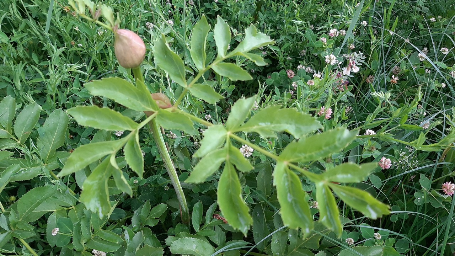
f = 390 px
The pinkish flower bud at (128, 48): how wide? [centimeters]
Approx. 2.3 centimetres.
How long is it, the green leaflet at (280, 122)? [centimeters]
Approx. 6.0 centimetres.
How much distance separates the camera from the green leaflet at (280, 122)? [centimeters]
Approx. 29.5 centimetres.
What's the overall length of the shaded leaf at (233, 200)? [centimeters]
Approx. 5.3 centimetres.
I'm trying to figure out if the thick green stalk at (167, 158) or the pinkish flower bud at (128, 48) is closer to the camera. Which?
The pinkish flower bud.
Compute the norm of the vector from the pinkish flower bud at (128, 48) to the shaded leaf at (233, 200). [centimeters]
Approx. 14.0 centimetres.
